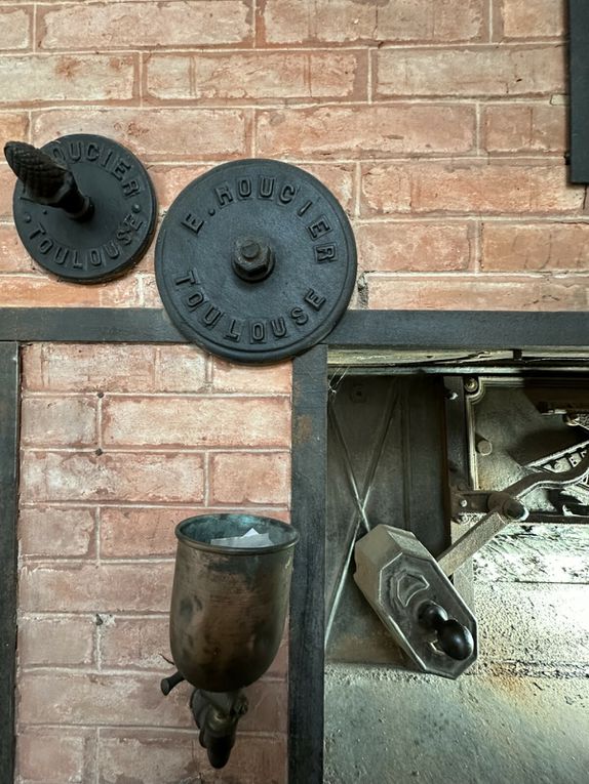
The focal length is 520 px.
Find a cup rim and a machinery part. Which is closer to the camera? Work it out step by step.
Cup rim: at (237, 549), depth ≈ 42.7 cm
Machinery part: at (256, 260), depth ≈ 51.8 cm
Comparison: 42.7 < 51.8
Closer: cup rim
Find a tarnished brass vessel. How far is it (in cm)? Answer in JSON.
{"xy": [227, 615], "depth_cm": 43.2}
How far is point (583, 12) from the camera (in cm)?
53.3
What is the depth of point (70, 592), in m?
0.558
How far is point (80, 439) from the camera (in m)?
0.563
